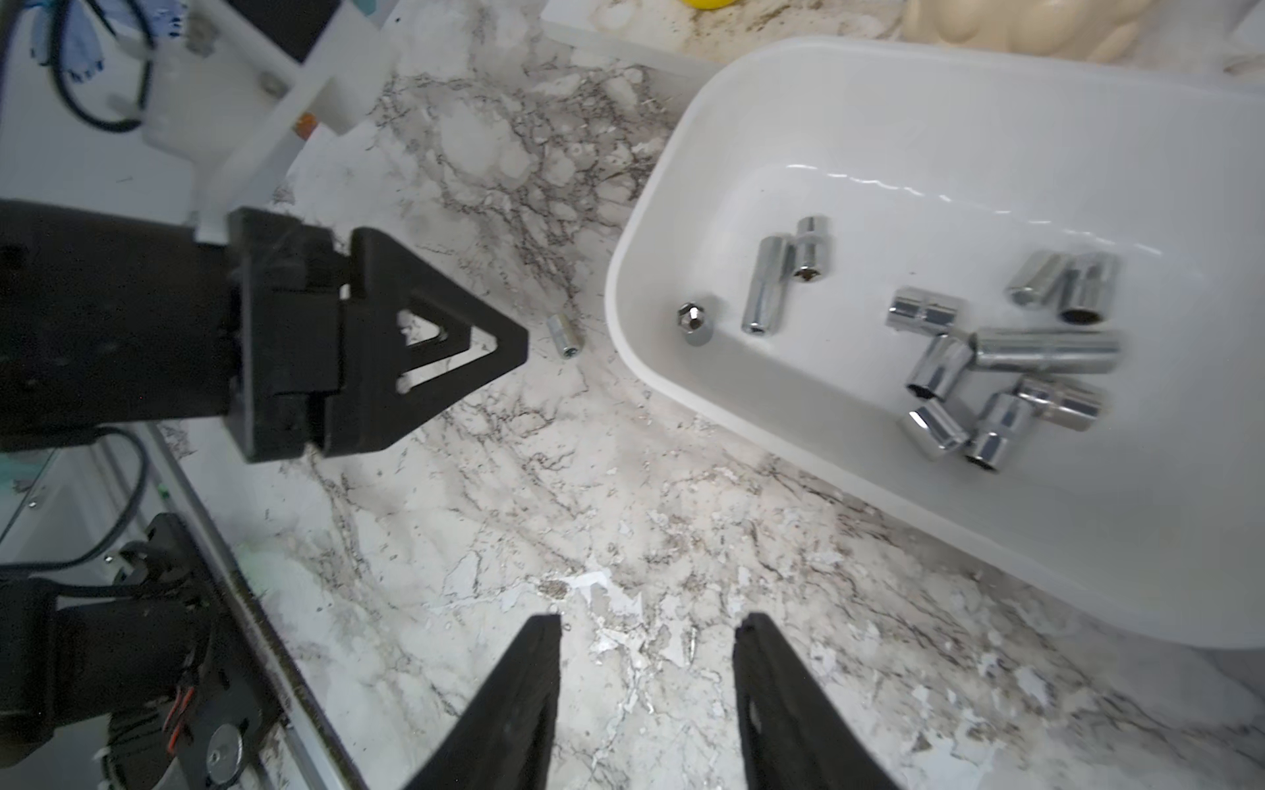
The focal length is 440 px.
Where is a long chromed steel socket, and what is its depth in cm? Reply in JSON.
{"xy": [1008, 349], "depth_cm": 19.0}
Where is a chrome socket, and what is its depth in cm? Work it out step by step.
Location: (1003, 426)
Edge pixels: (979, 466), (1018, 397)
Span in pixels = √((1018 - 979)² + (466 - 397)²) = 79 px
Real span ≈ 3.1 cm
Depth = focal length · real span / span in pixels = 440 · 3.1 / 79 = 17.3 cm
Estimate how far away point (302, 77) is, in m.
0.126
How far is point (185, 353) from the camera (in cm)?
11.8
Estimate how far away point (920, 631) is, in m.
0.190
